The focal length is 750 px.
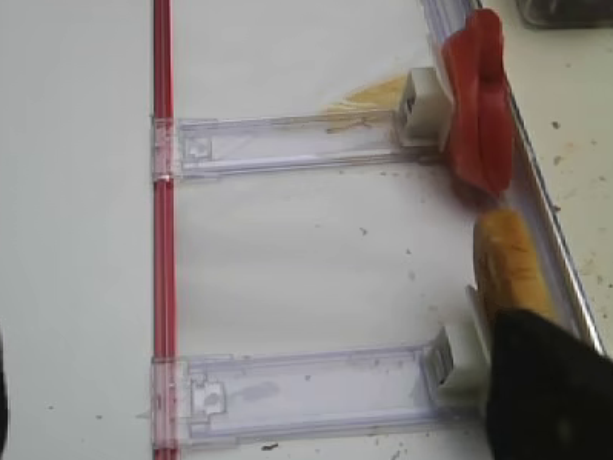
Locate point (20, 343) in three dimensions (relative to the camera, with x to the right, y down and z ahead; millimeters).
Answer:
(-132, 53, 342)

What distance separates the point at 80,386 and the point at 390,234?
0.539 ft

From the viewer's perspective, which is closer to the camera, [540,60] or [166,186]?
[166,186]

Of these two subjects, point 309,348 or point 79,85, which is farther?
point 79,85

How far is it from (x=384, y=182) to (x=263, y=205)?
65 mm

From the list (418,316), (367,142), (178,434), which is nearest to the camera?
(178,434)

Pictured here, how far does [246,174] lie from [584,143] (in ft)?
0.586

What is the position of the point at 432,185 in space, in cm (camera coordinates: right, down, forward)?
(6.5, -2.3, 39.6)

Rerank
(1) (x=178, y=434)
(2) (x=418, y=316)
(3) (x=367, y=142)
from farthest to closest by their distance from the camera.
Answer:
1. (3) (x=367, y=142)
2. (2) (x=418, y=316)
3. (1) (x=178, y=434)

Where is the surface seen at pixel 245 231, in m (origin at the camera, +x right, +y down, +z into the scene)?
(-0.031, 0.001, 0.377)

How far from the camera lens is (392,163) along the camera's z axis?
40.1cm

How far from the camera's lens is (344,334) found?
1.154 feet

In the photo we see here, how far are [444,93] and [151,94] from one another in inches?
6.43

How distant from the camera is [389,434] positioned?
331 mm

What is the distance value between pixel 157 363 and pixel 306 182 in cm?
12.1

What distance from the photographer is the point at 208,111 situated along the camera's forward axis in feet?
1.360

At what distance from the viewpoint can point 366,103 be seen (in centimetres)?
42.1

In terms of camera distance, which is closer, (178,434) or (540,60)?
(178,434)

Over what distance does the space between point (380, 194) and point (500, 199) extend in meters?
0.059

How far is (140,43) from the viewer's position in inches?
17.26

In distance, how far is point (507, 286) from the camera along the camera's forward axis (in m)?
0.282

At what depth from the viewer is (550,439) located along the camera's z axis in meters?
0.104

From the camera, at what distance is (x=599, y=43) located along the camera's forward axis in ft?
1.471
